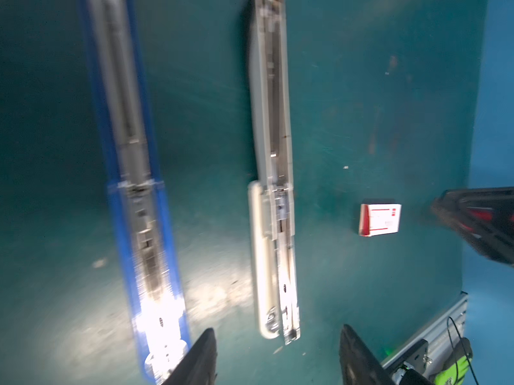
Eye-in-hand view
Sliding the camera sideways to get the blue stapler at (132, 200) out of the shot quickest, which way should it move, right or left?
Right

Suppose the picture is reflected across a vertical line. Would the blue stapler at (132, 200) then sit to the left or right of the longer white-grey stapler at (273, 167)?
Right

